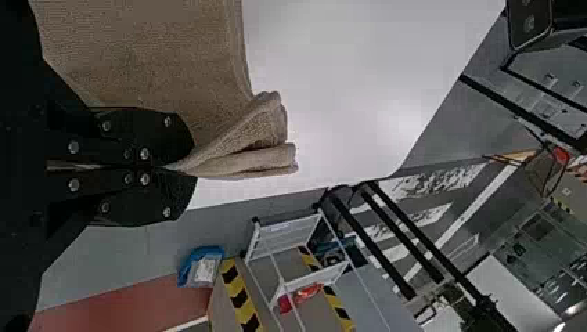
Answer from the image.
Checking: how far is the surface at (197, 299) from the surface at (360, 174)?
=> ~2.26 m.
Along the viewing direction, how far away is the surface at (456, 60)?
=> ~0.56 m.
what is distance of the surface at (467, 129) to the camera
=> ~2.80 m.
What is the depth value of the surface at (467, 68)?
=> ~2.12 m.
Compared to the surface at (360, 174), how much farther from the lens is the surface at (197, 299)?
=> ~1.75 m.
Please tell me the depth of the surface at (554, 172) as seen from the camera.
=> ~3.21 m.
